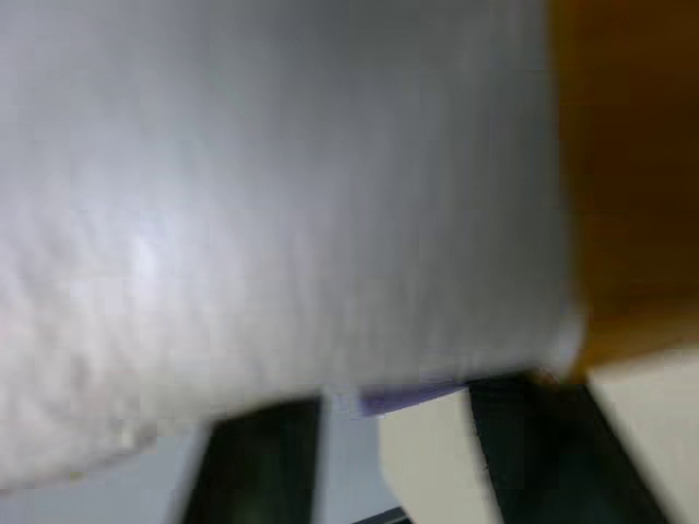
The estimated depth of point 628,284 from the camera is 1.9 inches.
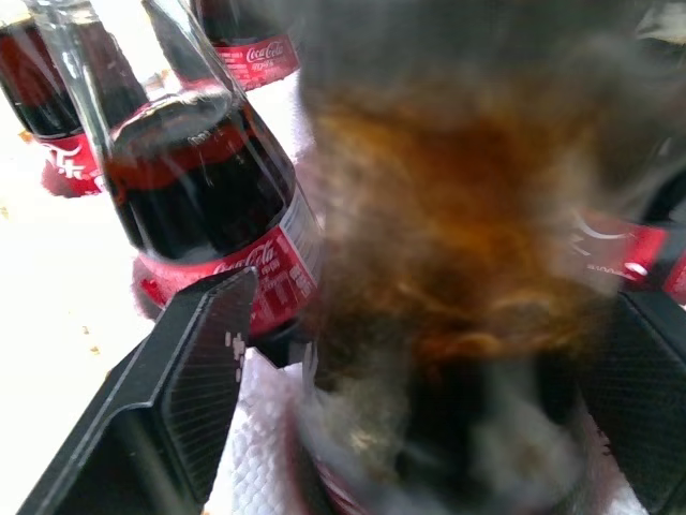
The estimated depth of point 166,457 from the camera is 2.4 inches.
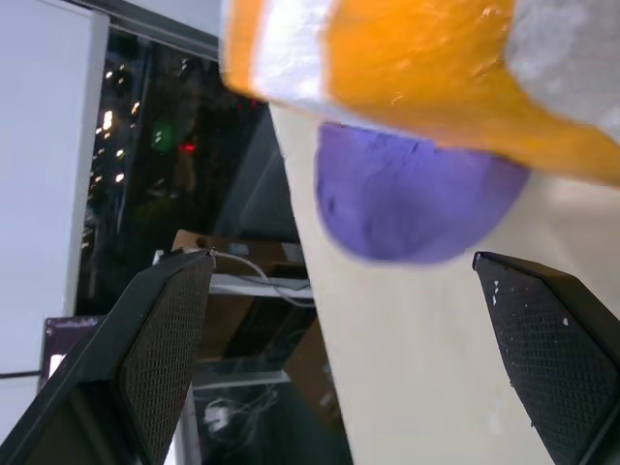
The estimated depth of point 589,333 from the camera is 2.4 inches.
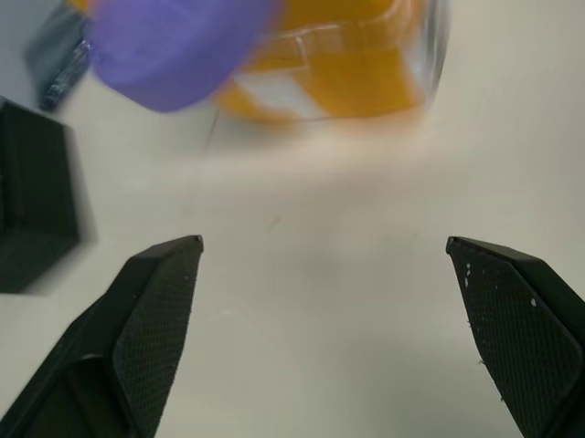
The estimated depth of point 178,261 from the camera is 3.3 inches.
